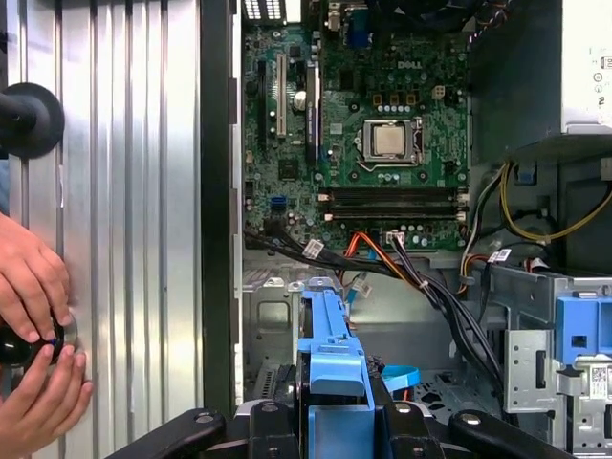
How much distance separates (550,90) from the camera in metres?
0.284

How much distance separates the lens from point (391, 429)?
101 millimetres

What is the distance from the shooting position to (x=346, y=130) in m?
0.410

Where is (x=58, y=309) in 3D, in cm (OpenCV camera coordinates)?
(-26.7, 8.2, 40.4)

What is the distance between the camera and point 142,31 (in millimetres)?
425

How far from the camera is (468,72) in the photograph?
41.3cm

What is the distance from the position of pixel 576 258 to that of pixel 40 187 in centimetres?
59.2

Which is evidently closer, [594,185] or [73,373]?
[594,185]

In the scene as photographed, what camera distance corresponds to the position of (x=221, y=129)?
25.5 cm

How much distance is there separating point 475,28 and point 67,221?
49.8cm

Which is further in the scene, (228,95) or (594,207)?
(594,207)

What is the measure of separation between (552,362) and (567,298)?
48 mm

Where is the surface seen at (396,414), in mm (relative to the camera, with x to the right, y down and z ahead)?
(26, 52, 109)

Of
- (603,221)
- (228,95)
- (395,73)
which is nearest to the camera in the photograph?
(228,95)

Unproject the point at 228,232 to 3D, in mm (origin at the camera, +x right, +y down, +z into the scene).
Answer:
(-53, -1, 257)

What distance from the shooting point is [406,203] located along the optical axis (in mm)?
408

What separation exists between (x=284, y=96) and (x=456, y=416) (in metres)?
0.360

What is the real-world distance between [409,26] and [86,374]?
0.506m

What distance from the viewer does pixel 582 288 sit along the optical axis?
27.0 cm

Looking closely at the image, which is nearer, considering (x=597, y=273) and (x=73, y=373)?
(x=597, y=273)

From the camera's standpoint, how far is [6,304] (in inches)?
14.37

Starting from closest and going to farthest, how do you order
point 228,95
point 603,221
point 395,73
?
1. point 228,95
2. point 603,221
3. point 395,73

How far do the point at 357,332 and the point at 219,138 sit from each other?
0.277 meters
